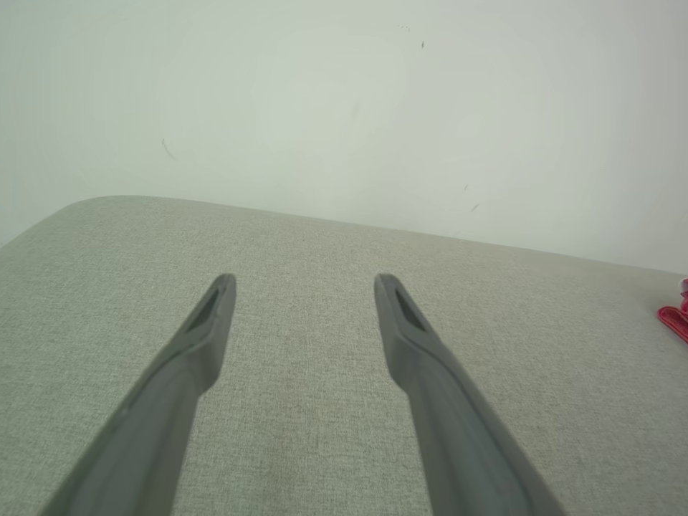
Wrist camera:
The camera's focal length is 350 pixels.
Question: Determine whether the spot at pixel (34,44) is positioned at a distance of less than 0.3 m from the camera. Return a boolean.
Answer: false

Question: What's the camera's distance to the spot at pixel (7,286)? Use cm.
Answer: The spot at pixel (7,286) sits about 25.5 cm away.

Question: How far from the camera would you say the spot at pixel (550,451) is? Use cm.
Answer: About 23.6 cm from the camera.

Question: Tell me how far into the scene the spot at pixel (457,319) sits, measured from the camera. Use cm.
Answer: About 31.9 cm.

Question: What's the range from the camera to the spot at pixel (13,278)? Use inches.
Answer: About 10.4 in.

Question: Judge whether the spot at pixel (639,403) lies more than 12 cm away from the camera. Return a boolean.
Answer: true

